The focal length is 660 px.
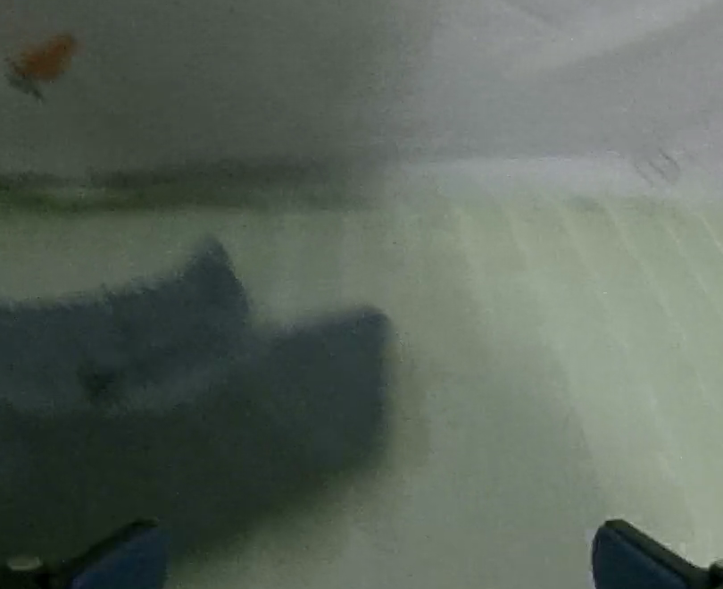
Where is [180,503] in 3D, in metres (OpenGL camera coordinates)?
(-0.082, -0.093, -0.281)

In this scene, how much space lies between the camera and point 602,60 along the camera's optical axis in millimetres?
408

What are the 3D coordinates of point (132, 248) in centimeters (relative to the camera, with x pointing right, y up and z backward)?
(-15.9, 3.4, -44.2)

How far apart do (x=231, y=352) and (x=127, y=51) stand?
191mm

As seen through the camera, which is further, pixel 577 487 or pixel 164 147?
pixel 164 147

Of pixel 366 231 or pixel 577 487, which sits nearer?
pixel 577 487

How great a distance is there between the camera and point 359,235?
45.5cm

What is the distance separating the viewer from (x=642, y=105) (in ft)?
1.430

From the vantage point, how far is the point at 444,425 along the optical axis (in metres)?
0.320

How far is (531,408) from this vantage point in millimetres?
328

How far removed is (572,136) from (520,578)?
0.317 metres

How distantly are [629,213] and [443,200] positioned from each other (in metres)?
0.150

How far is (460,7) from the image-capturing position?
1.222 feet

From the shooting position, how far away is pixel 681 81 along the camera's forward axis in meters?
0.423

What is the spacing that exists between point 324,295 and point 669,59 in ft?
0.953

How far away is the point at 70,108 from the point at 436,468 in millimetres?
314

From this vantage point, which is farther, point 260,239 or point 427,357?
point 260,239

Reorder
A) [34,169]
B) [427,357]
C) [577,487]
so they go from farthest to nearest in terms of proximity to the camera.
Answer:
[34,169], [427,357], [577,487]

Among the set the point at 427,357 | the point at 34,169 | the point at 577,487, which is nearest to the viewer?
the point at 577,487

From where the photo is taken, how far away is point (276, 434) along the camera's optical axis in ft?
1.037

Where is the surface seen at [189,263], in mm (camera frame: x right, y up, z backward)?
(-111, 21, -420)

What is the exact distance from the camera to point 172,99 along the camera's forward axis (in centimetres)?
39.0

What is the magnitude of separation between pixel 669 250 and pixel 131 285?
0.372m
